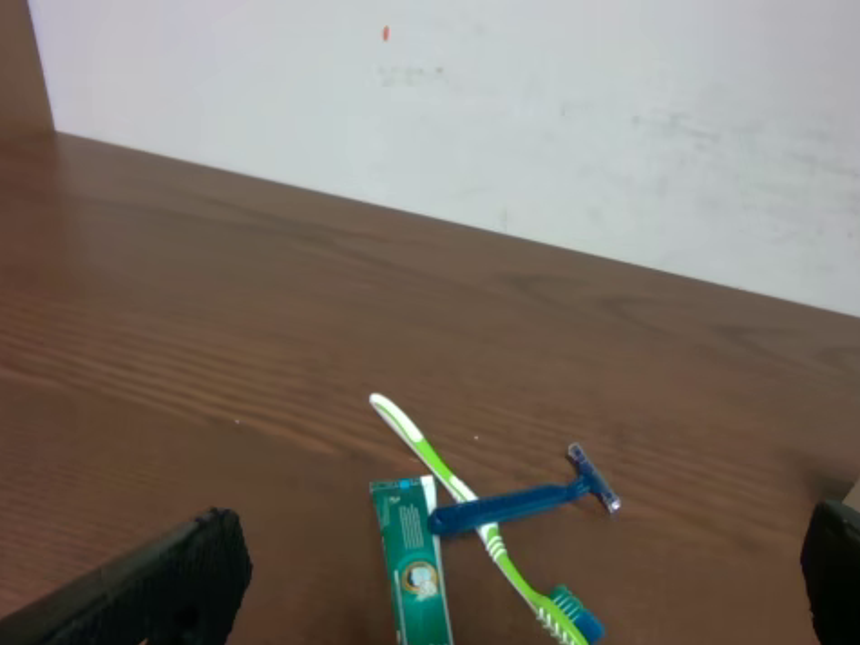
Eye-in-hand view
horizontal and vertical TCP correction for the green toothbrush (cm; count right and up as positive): [1.7, -15.3]
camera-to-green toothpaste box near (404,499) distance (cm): 29.1
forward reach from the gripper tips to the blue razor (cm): 14.5
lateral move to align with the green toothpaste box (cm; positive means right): -5.3
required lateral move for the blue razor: left
